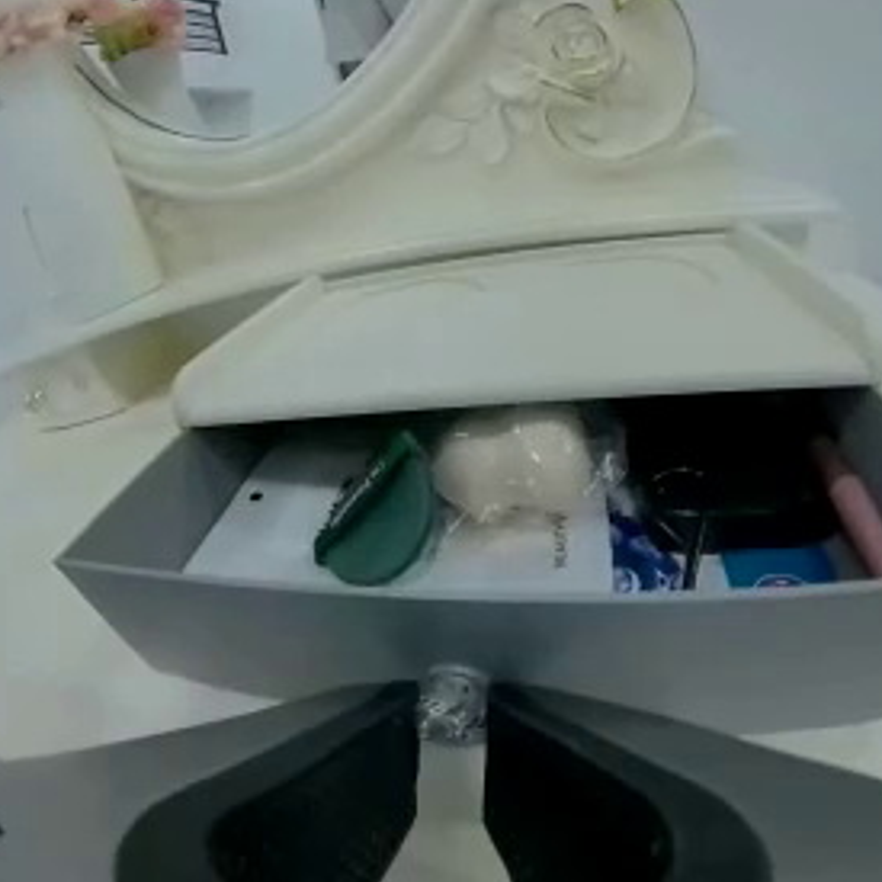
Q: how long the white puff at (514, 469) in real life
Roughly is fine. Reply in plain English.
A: It measures roughly 5 cm.
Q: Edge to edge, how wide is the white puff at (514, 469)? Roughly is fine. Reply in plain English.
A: Looks like 3 cm.
